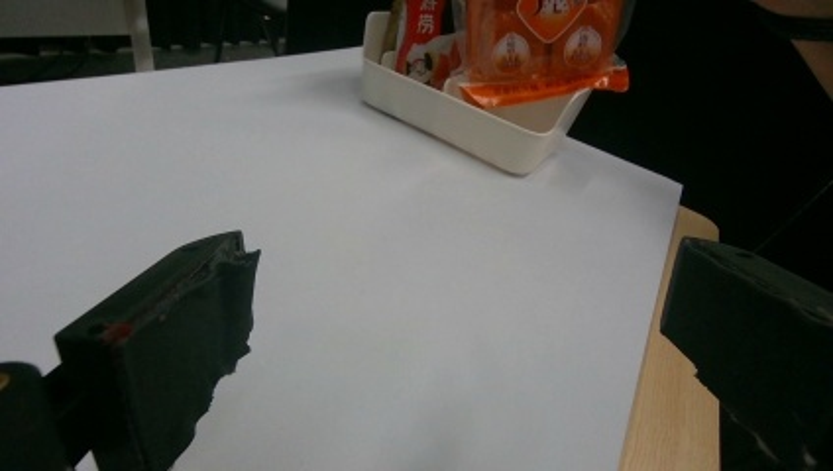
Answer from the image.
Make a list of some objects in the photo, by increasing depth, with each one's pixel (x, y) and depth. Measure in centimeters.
1. orange snack package: [519, 52]; 38.8 cm
2. white plastic basket: [519, 138]; 39.8 cm
3. red snack package: [429, 50]; 44.0 cm

